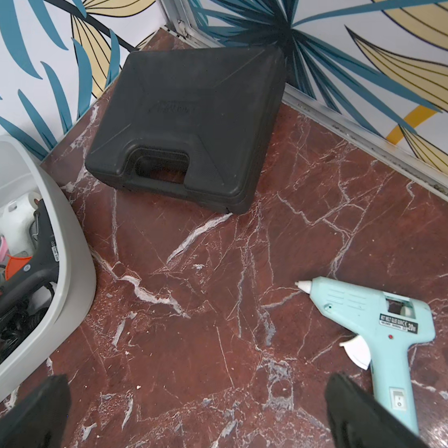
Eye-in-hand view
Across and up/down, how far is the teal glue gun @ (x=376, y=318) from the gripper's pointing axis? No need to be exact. right 0.16 m, down 0.08 m
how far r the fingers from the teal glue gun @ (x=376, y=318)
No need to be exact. 0.22 m
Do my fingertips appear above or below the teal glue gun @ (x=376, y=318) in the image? below
